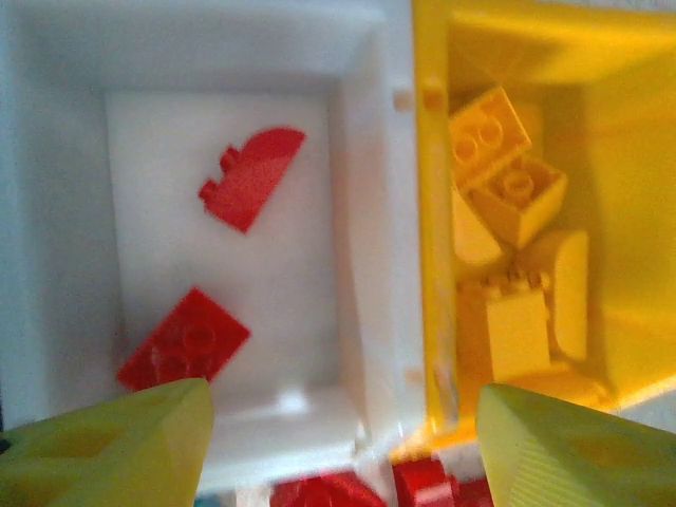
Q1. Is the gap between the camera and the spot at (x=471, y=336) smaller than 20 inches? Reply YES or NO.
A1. YES

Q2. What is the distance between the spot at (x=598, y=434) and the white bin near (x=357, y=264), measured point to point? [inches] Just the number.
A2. 4.2

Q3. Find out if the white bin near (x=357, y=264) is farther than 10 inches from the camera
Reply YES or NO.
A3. NO

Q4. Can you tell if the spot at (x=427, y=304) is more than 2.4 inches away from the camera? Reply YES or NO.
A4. YES

